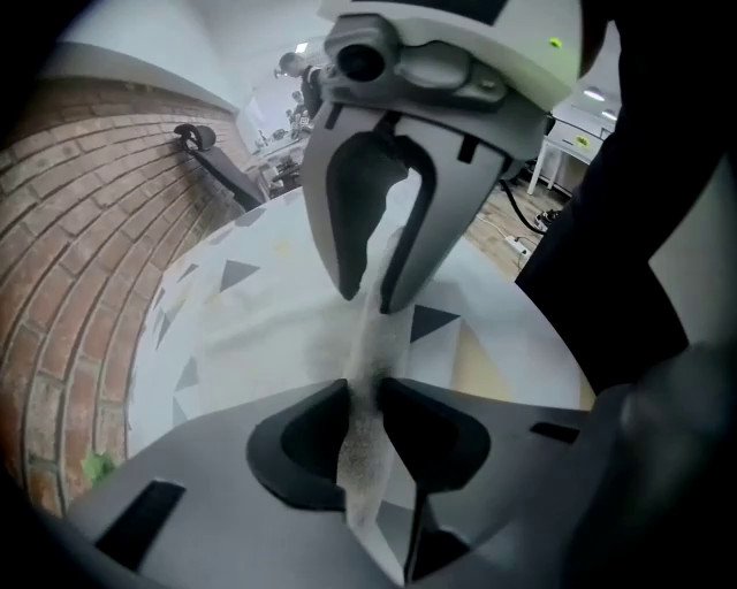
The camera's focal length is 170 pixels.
I need to know which of the surface at (286,337) and the surface at (437,255) is farther from the camera.
Answer: surface at (286,337)
Can you see whether the surface at (503,285) or the surface at (480,368) is farther from the camera?
Answer: surface at (503,285)
Is the surface at (507,320) located more distant from the camera compared to the surface at (237,291)?
Answer: No
Need depth of the surface at (267,242) from the camera. [inches]
Answer: 10.0
Could you tell me how far apart the surface at (507,320) and the surface at (437,255) really are? [inches]
Answer: 4.3
